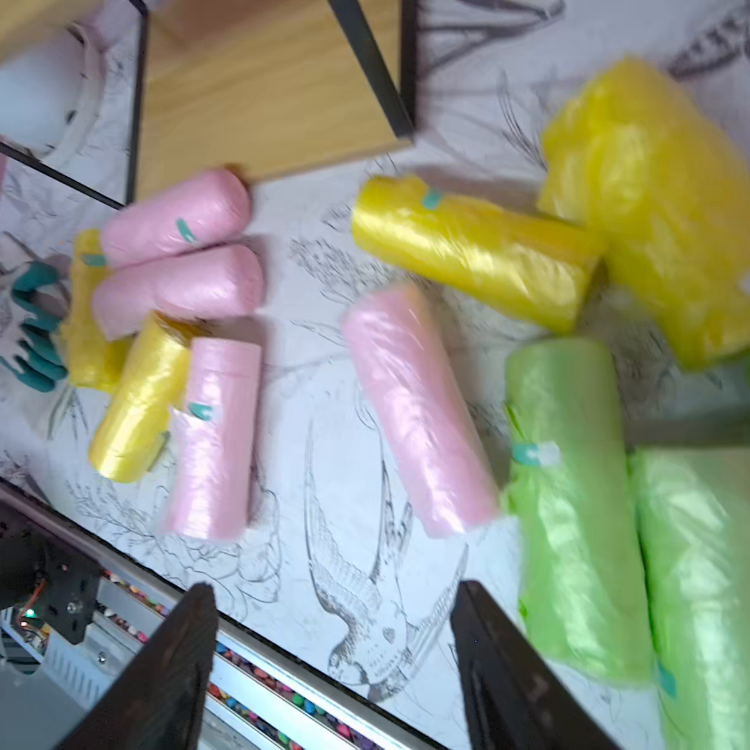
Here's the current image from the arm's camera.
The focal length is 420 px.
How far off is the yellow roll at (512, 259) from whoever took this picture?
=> 8.4 in.
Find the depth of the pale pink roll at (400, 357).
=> It's about 9.5 in away.
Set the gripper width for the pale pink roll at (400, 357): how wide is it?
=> Somewhere near 1.9 in.
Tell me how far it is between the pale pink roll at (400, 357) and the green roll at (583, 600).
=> Looks like 5.4 in.
